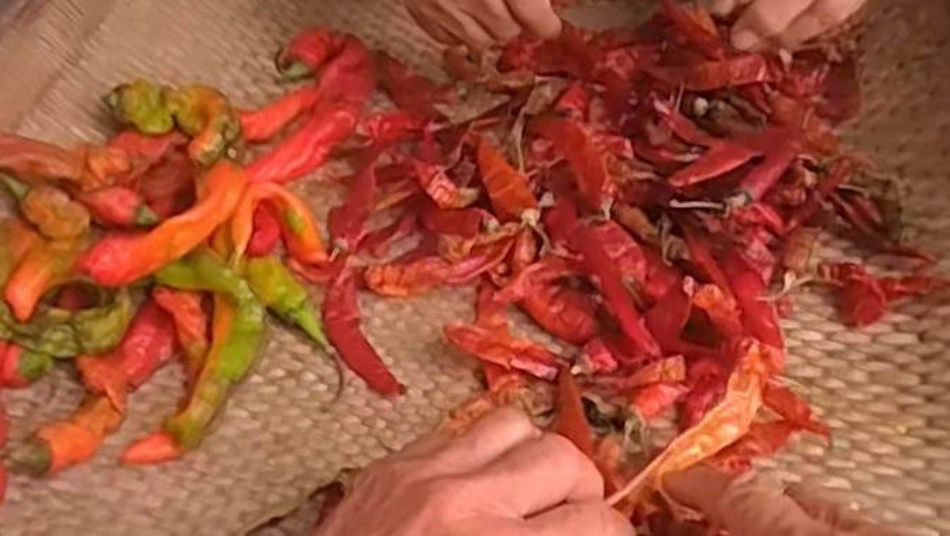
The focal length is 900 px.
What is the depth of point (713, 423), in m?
0.335
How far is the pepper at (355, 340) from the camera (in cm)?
45.9
